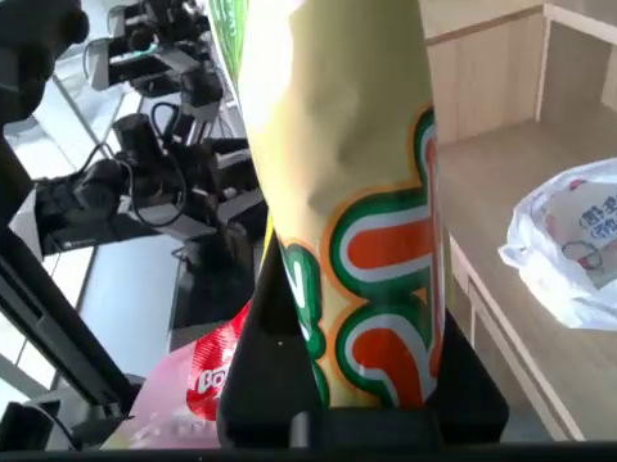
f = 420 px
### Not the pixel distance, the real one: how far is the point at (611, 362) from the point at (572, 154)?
About 0.465m

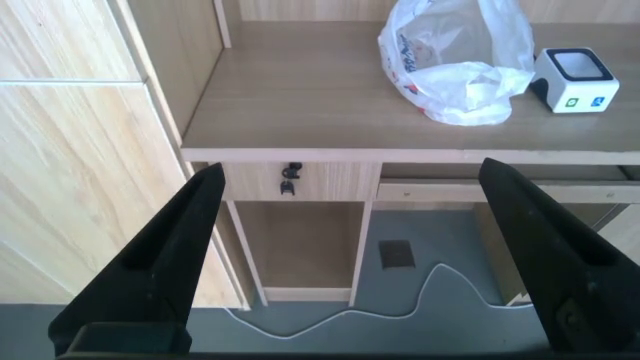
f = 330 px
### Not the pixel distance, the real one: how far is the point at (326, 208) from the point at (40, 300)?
About 0.855m

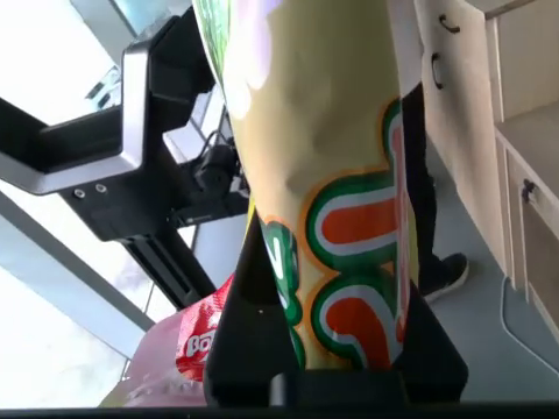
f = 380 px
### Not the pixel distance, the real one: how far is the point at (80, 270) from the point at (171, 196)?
About 1.285m

